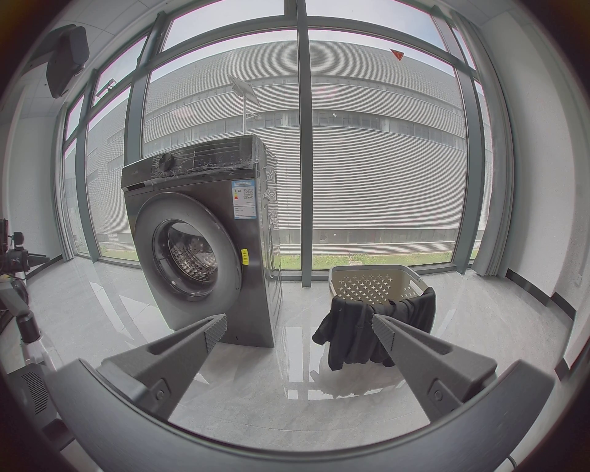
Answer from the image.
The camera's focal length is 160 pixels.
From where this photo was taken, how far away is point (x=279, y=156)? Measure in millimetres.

Estimated at 974 millimetres.

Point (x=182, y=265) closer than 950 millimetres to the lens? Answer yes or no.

Yes

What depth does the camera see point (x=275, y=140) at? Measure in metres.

Around 0.947 metres.

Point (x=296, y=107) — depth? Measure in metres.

Approximately 0.876 metres.

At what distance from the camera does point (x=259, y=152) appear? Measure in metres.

Maybe 0.411 metres.

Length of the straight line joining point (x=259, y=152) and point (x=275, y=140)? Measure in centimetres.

Looks like 66.3 centimetres.

